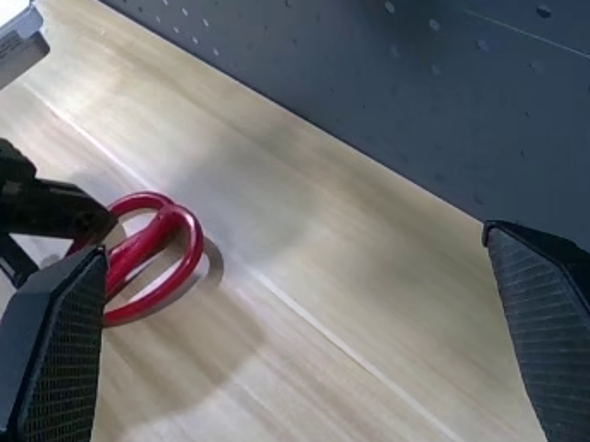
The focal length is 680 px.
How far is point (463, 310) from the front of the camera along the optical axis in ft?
1.042

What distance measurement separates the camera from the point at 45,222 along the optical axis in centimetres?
33.1

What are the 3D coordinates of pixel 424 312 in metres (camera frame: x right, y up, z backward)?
(0.060, -0.043, -0.320)

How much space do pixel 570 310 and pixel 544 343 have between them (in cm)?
1.1

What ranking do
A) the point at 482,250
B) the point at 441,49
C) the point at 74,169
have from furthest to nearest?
1. the point at 74,169
2. the point at 482,250
3. the point at 441,49

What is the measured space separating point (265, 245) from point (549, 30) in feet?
0.591

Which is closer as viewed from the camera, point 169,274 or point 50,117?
point 169,274

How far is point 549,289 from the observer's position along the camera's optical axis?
0.106 m

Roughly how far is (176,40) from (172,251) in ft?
0.604

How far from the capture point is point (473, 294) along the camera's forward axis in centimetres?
32.1

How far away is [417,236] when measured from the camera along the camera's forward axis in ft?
1.137

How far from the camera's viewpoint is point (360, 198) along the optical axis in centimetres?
36.8

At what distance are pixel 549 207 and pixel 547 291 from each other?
0.664 ft

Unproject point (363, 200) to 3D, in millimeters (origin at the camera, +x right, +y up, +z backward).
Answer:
(37, 11, -367)

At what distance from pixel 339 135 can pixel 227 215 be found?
0.080m

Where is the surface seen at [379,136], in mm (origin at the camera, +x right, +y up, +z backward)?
(44, 45, -361)

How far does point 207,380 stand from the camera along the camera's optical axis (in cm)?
31.6

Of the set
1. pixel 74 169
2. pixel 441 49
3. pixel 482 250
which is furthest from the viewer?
pixel 74 169

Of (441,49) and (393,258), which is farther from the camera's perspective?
(393,258)

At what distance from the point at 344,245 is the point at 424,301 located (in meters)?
0.052

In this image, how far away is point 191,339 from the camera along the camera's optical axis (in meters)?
0.331

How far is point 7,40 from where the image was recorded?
10.66 inches

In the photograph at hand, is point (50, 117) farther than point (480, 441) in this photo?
Yes
